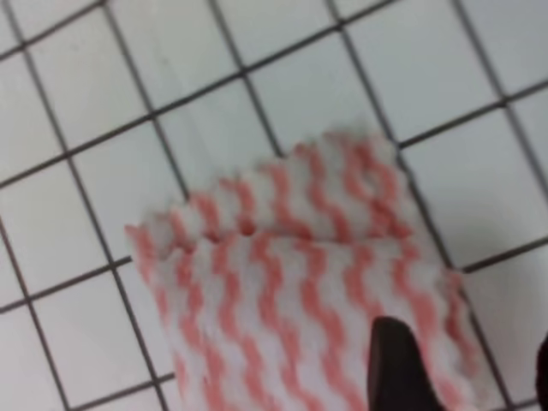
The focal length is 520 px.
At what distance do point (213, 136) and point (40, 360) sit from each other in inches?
4.72

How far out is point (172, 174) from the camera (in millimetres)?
211

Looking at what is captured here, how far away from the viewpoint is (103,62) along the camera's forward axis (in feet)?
0.703

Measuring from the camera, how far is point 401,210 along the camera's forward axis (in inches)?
7.72

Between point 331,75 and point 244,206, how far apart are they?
0.060 m

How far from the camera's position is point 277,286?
0.667ft

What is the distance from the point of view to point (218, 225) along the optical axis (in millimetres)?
209

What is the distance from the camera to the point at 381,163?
196mm

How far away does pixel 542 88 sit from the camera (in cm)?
18.5

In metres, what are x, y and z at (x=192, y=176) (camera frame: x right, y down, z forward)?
(-0.029, -0.018, 0.209)

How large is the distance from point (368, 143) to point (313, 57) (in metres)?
0.039

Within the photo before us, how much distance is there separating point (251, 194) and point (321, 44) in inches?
2.50

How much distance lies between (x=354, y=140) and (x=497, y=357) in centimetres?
9.5

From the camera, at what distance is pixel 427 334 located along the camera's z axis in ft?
0.638

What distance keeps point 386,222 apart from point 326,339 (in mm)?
50

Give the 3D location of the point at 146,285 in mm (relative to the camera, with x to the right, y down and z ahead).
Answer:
(-48, 27, 214)

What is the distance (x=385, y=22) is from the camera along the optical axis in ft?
0.639

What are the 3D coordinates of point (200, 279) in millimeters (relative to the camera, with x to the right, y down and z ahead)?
(-26, 24, 210)
